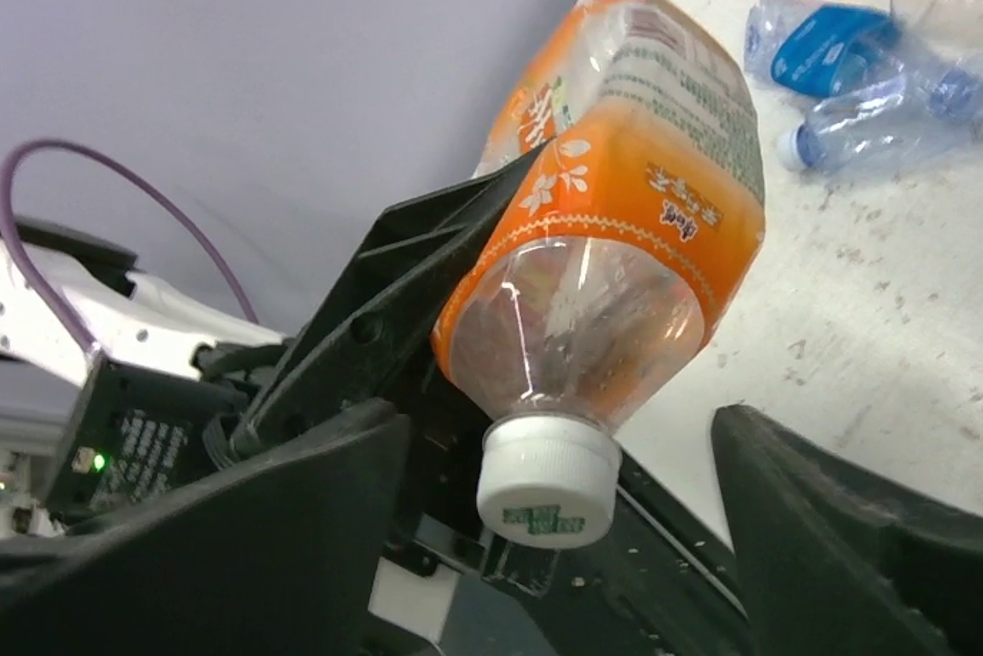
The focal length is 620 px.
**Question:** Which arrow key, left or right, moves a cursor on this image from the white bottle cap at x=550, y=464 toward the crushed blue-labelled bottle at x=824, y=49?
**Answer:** right

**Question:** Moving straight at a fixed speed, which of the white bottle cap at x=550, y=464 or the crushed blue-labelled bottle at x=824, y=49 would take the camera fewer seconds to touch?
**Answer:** the white bottle cap

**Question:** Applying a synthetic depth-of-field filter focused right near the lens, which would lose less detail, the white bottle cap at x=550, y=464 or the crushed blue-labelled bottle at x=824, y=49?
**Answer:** the white bottle cap

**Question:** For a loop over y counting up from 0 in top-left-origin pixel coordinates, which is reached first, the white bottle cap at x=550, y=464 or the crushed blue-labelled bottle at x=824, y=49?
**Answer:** the crushed blue-labelled bottle

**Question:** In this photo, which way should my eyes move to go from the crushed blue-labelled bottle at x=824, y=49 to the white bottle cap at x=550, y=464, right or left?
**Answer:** left

